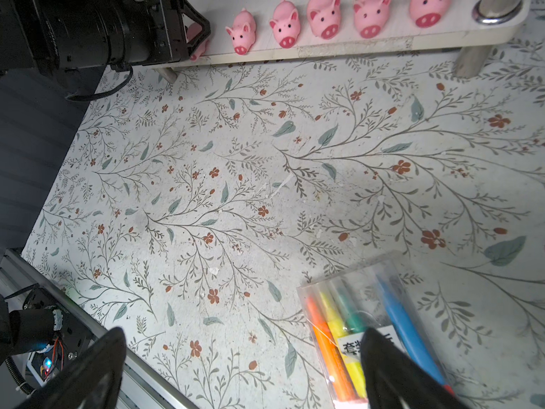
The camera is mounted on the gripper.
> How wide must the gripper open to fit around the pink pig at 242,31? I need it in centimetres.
3.9
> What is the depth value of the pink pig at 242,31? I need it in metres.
0.296
